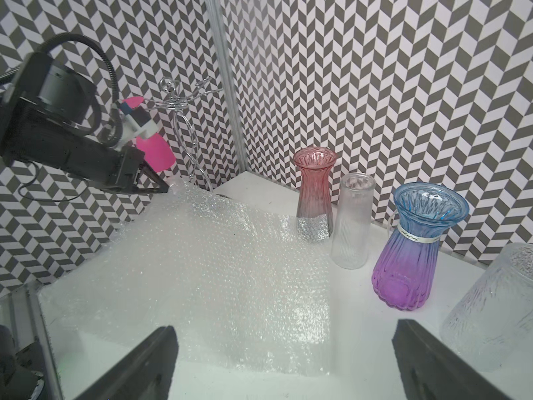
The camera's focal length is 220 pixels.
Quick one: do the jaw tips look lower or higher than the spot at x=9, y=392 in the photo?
higher
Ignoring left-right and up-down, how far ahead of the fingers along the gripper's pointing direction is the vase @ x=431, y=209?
approximately 25.3cm
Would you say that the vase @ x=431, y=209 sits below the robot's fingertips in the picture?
no
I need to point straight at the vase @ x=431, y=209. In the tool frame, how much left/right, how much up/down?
right: 26.0cm and down: 7.3cm
